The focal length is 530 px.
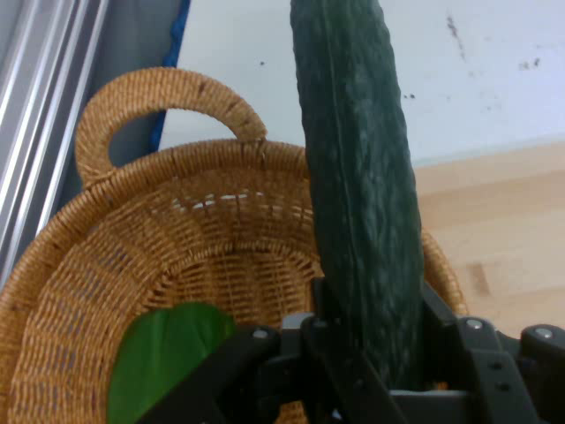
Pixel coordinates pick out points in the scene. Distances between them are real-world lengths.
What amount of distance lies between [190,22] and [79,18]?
17.3 cm

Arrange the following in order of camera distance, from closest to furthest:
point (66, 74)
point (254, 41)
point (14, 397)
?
1. point (14, 397)
2. point (254, 41)
3. point (66, 74)

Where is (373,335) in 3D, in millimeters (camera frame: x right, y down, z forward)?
(24, 33, 141)

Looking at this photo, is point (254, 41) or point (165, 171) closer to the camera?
point (165, 171)

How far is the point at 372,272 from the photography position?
142 mm

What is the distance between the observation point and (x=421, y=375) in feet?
0.481

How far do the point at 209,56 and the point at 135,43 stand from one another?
38.0 cm

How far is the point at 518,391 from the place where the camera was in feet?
0.328

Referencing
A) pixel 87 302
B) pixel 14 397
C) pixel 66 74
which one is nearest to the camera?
pixel 14 397

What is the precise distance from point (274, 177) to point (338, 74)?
0.176 meters

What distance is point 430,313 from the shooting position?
147 mm

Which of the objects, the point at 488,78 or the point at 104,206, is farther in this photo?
the point at 488,78

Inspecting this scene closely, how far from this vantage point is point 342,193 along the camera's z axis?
144 mm

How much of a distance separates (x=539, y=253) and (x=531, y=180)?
4.8cm

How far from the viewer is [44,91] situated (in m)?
0.526

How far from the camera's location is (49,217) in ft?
1.732

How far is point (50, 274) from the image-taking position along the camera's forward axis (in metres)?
0.320

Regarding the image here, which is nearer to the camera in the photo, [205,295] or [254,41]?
[205,295]

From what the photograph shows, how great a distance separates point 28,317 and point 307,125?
0.241 m

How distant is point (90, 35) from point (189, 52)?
0.191 m

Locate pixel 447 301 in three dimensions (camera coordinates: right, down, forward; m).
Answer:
(0.077, 0.042, 0.252)

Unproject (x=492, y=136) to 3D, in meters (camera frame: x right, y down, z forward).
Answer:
(0.143, -0.051, 0.369)

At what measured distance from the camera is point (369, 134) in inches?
5.63
